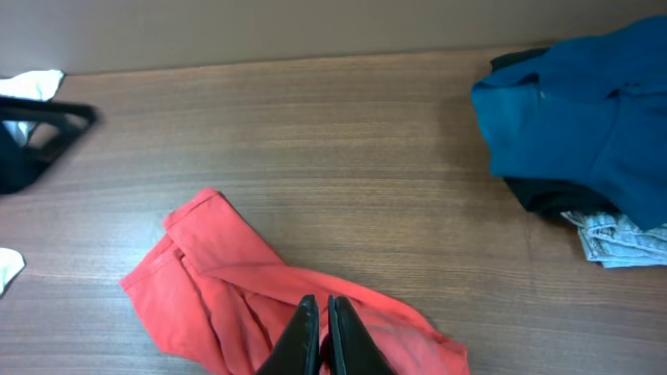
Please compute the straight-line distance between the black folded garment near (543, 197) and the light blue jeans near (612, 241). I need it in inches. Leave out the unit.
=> 3.5
